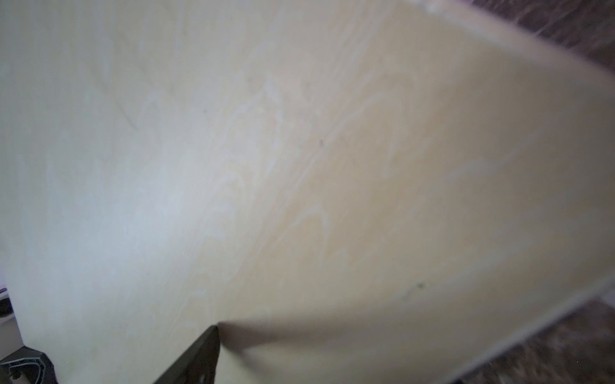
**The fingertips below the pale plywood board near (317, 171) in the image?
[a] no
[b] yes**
b

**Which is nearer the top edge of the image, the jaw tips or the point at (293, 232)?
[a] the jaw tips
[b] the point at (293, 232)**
b

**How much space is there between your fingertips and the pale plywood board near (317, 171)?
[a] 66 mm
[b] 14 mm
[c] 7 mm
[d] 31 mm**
a

